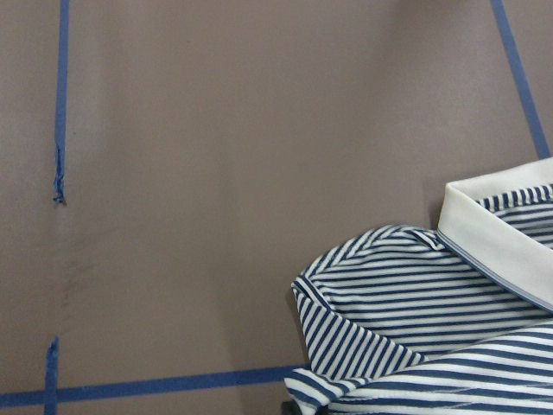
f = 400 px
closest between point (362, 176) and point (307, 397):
point (307, 397)
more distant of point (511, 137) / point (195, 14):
point (195, 14)
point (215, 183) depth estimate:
33.3 cm
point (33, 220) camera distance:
34.0 cm
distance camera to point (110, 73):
36.8 cm
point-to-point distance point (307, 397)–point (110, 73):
31.9 cm
